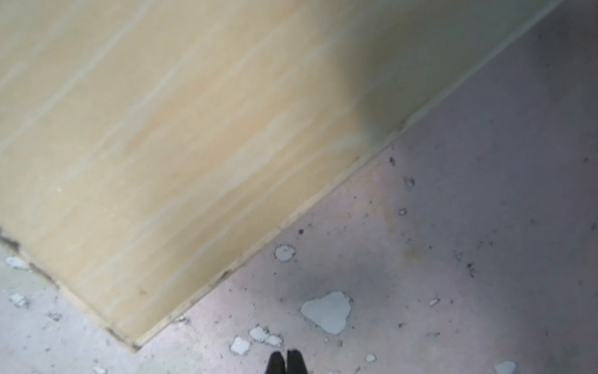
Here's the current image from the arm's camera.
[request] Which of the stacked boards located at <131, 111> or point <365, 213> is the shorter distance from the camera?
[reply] The stacked boards located at <131, 111>
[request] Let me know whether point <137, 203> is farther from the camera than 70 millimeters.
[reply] Yep
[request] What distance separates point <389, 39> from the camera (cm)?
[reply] 9.3 centimeters
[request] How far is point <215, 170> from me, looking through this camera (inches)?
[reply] 3.5 inches
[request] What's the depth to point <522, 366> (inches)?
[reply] 5.9 inches
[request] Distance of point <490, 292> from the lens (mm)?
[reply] 133 millimeters
